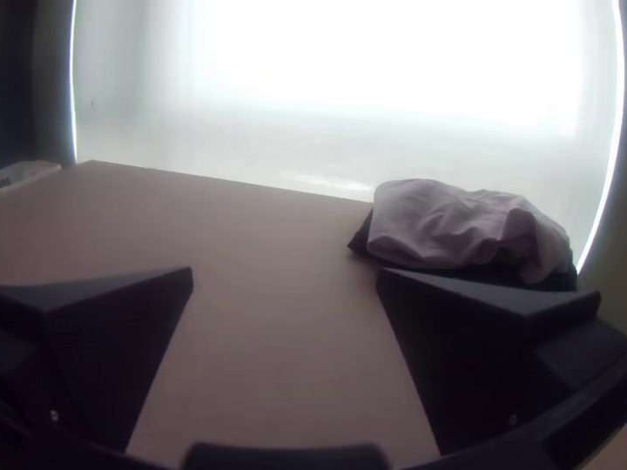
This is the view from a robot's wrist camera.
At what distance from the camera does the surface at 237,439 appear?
The surface at 237,439 has a depth from the camera of 163 millimetres.
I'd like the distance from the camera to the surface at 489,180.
The image puts the surface at 489,180 at a depth of 592 millimetres.
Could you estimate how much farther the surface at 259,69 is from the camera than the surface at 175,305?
With the surface at 175,305 set to zero depth, the surface at 259,69 sits at 538 millimetres.
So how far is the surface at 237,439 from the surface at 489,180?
The surface at 489,180 lies at a distance from the surface at 237,439 of about 673 millimetres.
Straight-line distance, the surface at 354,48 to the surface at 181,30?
The surface at 354,48 and the surface at 181,30 are 491 millimetres apart.
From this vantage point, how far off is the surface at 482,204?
The surface at 482,204 lies at roughly 348 millimetres from the camera.
